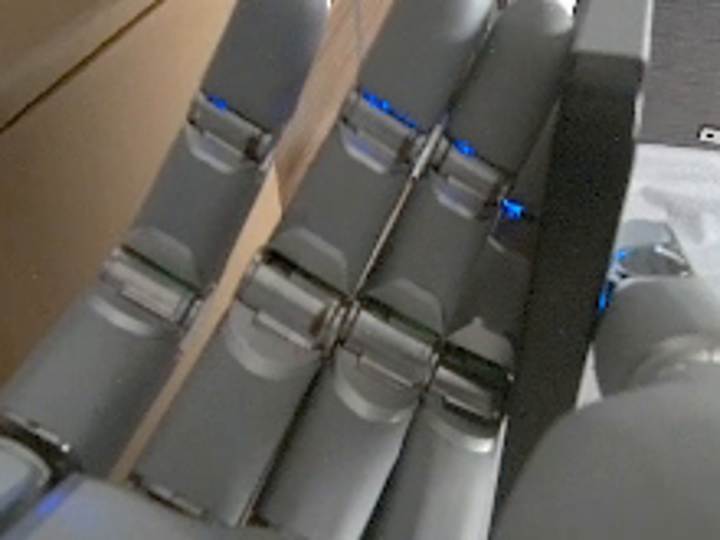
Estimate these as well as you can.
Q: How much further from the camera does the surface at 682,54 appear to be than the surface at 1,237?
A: 181.0 cm
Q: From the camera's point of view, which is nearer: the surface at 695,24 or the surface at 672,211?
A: the surface at 672,211
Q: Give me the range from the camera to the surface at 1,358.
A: 24.1 cm
